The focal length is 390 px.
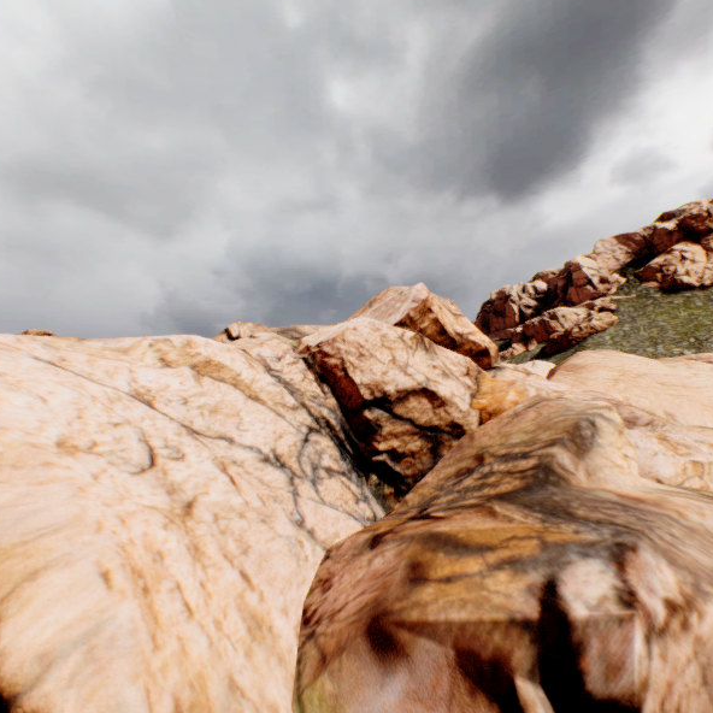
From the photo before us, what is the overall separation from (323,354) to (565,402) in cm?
1016

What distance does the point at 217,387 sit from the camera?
13824 mm

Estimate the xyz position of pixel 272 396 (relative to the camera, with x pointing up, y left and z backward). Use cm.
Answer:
(-165, 337, -1537)

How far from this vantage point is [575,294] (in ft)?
255

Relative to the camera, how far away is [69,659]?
158 inches

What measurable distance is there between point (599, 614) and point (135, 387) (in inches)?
472

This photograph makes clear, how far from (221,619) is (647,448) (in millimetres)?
12171

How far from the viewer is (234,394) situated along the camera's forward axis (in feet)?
45.8

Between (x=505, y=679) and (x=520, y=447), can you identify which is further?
(x=520, y=447)

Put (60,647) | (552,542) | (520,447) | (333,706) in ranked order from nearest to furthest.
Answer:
(60,647) < (333,706) < (552,542) < (520,447)

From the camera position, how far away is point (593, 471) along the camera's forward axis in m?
9.39

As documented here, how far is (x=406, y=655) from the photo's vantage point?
5.45 m

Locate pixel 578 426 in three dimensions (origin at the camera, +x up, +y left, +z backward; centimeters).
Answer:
(-195, -608, -1063)

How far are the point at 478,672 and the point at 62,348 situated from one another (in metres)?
13.0

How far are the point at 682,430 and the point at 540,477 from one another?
25.3 ft

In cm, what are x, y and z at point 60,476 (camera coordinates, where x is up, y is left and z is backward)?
(-208, 512, -651)

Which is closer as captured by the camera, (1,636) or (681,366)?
(1,636)

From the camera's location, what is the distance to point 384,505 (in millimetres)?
15957

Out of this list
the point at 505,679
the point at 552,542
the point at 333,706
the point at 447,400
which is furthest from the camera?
the point at 447,400

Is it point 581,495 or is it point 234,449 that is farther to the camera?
point 234,449

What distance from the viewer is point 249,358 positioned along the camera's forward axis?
1657 cm

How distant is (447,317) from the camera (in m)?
23.7

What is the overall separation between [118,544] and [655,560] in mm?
7748
